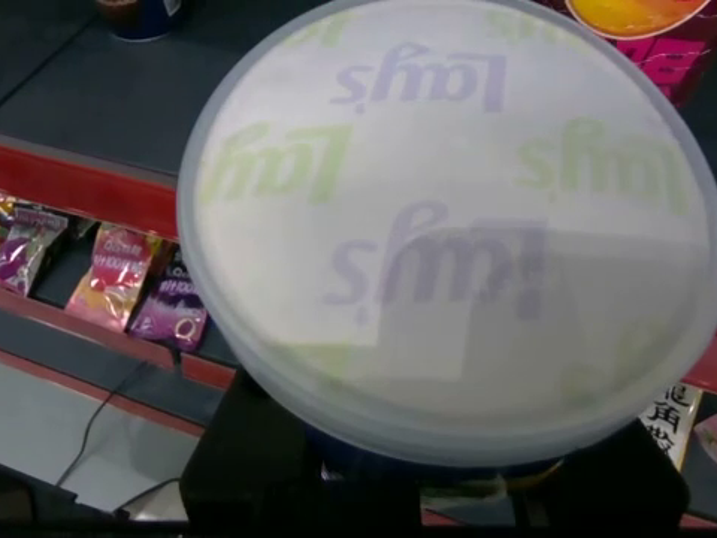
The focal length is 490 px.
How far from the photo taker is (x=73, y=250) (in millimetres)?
812

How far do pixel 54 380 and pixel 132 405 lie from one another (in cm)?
24.0

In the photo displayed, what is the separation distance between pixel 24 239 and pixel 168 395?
0.46 meters

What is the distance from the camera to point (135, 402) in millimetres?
1102

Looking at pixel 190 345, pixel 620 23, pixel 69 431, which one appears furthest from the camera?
pixel 69 431

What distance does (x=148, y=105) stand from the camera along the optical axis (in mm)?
370

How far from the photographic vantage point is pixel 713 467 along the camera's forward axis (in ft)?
1.93

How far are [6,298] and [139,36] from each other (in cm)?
59.8

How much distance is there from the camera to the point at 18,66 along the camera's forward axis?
1.339 ft

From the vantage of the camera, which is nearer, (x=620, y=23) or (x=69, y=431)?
(x=620, y=23)

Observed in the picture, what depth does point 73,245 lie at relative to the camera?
815 mm

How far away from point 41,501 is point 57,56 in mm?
353

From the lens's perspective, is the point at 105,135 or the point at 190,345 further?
the point at 190,345

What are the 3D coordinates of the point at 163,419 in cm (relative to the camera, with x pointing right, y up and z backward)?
(-44.0, -33.9, -110.5)

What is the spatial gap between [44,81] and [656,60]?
16.97 inches

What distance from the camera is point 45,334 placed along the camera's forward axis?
1.19 m

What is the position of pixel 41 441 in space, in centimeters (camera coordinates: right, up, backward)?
(-75.5, -41.1, -116.8)

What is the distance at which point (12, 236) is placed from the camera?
813mm

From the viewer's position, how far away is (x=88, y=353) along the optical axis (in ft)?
3.81

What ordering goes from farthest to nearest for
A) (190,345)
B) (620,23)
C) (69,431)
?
(69,431)
(190,345)
(620,23)

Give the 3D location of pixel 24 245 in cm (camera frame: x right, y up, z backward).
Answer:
(-54.1, 3.7, -79.6)

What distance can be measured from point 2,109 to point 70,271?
1.548 feet

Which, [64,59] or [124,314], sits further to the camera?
[124,314]
